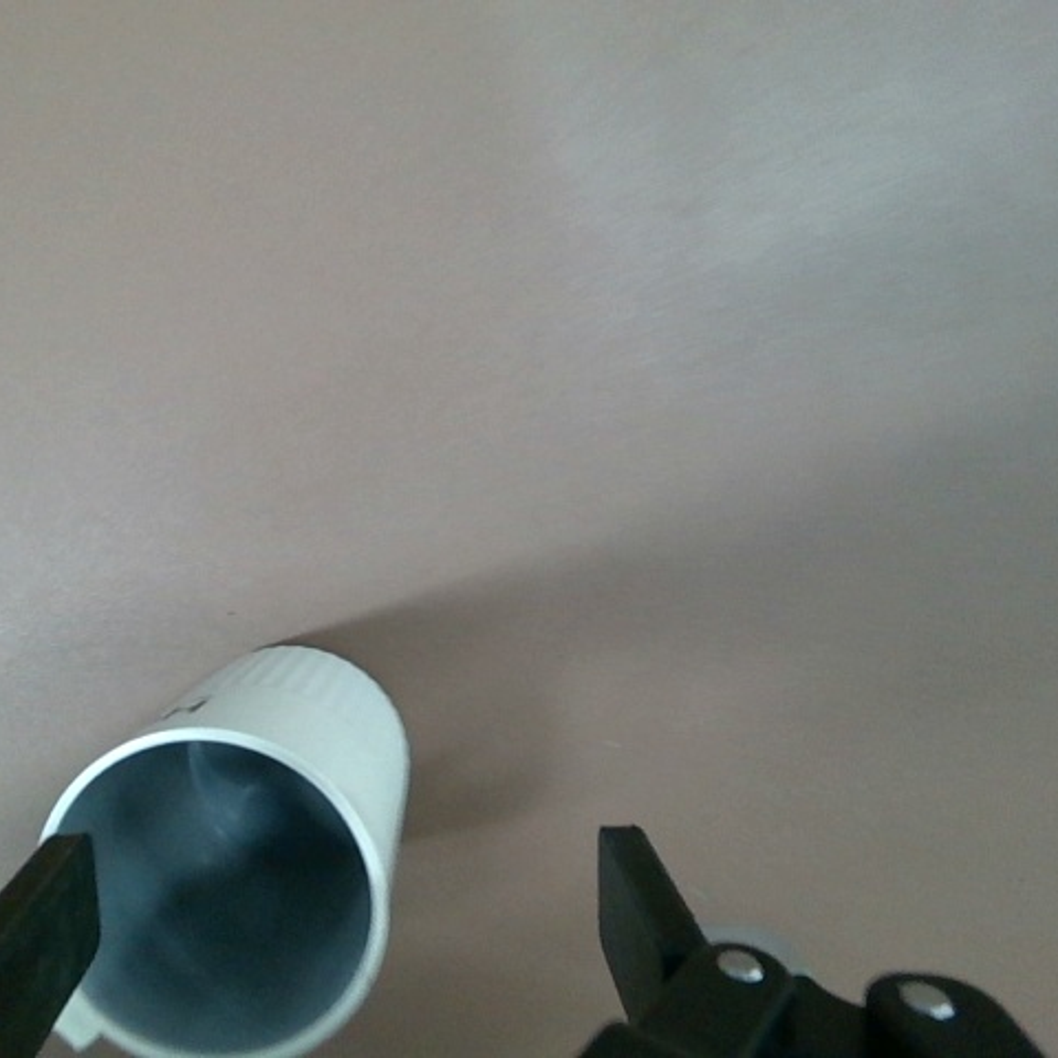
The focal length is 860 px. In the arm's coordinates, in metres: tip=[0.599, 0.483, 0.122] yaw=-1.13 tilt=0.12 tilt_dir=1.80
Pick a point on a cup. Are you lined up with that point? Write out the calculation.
Cup: at (243, 821)
Where the gripper would land: (363, 814)
Offset right in the picture ≈ -0.049 m
Offset up in the picture ≈ -0.033 m
Picture right, in the arm's axes = (cos(yaw), sin(yaw)) = (cos(-1.13), sin(-1.13)) = (0.427, -0.904)
Picture up, in the arm's axes = (-sin(yaw), cos(yaw)) = (0.904, 0.427)
Move = offset right × picture right + offset up × picture up = -0.049 × (0.427, -0.904) + (-0.033) × (0.904, 0.427) = (-0.051, 0.030) m
Goal = tip + move = (0.599, 0.483) + (-0.051, 0.030) = (0.548, 0.513) m
Distance to move = √((-0.051)² + 0.030²) = 0.059 m
Lined up (within 0.02 m)? 0.059 ≥ 0.02, so no
